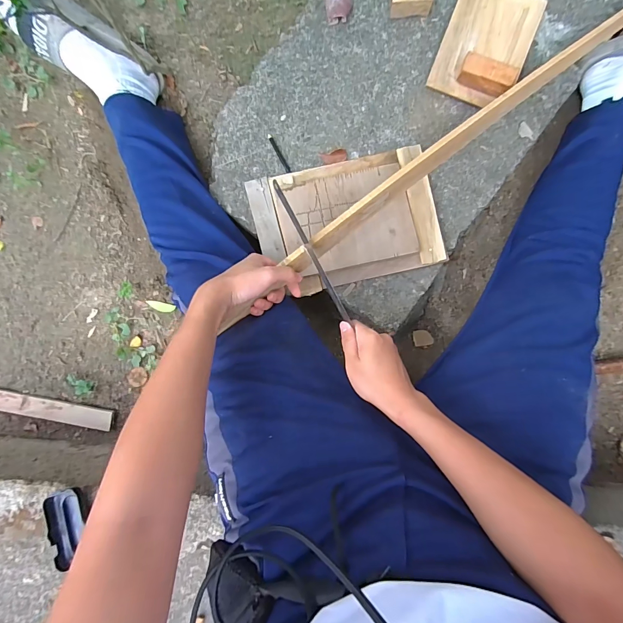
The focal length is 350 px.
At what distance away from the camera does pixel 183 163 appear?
626 mm

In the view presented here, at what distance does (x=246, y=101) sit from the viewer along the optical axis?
646 mm

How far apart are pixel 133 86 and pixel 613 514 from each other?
1083mm

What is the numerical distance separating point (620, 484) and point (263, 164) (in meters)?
0.922

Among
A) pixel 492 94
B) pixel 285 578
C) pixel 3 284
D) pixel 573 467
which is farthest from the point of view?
pixel 3 284

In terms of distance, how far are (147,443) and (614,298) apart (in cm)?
86.1

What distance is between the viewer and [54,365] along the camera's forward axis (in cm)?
74.6

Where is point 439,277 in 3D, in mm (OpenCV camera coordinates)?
(263, -69, 702)

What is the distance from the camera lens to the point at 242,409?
0.454 m

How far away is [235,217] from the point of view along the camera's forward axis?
0.642 meters

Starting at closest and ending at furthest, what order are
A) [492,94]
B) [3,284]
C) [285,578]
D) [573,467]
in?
[285,578]
[573,467]
[492,94]
[3,284]

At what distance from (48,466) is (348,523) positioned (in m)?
0.548

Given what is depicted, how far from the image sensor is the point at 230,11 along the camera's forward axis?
2.465ft

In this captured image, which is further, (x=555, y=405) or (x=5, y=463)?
(x=5, y=463)

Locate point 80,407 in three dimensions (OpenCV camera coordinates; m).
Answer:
(-0.463, 0.193, 0.742)

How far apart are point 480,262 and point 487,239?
4.8 centimetres

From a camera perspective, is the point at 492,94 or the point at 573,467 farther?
the point at 492,94

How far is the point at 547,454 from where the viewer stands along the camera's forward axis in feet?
1.391

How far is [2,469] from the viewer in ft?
1.979

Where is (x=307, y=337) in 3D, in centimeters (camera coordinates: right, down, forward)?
(-0.4, 3.8, 52.8)

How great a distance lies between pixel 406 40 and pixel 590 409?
68.4 centimetres

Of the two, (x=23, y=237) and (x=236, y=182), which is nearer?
(x=236, y=182)

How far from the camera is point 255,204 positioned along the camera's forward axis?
2.036 ft
